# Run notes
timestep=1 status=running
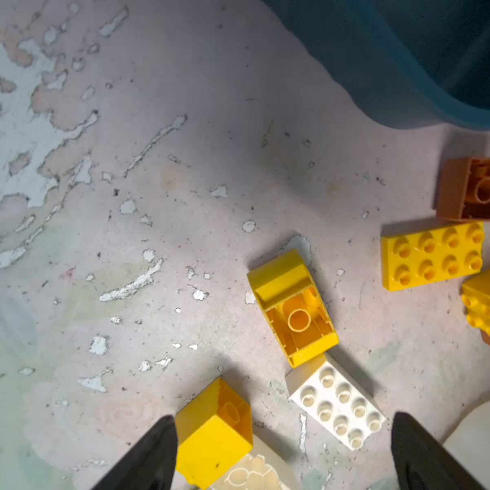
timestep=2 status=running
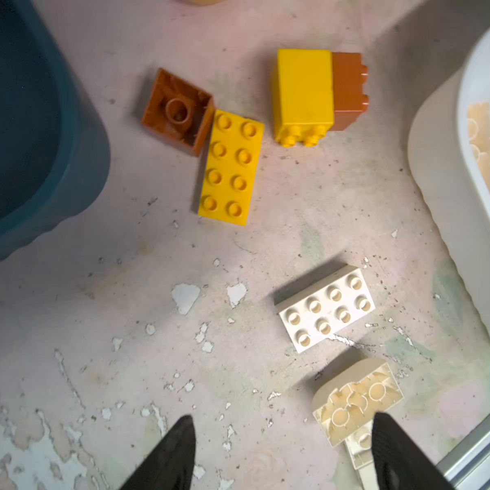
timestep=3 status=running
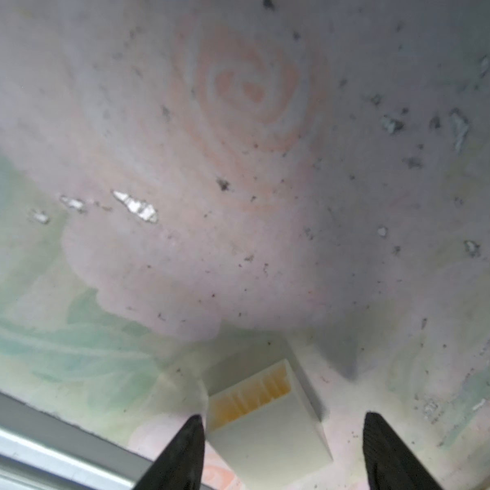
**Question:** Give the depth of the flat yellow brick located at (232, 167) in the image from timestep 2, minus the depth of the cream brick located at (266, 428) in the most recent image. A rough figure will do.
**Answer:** 9 centimetres

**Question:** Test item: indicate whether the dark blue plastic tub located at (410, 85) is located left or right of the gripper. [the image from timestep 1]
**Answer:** right

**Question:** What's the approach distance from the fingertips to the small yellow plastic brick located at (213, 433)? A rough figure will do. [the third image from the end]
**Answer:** about 4 centimetres

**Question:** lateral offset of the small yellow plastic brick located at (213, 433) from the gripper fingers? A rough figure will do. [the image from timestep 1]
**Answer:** 4 centimetres left

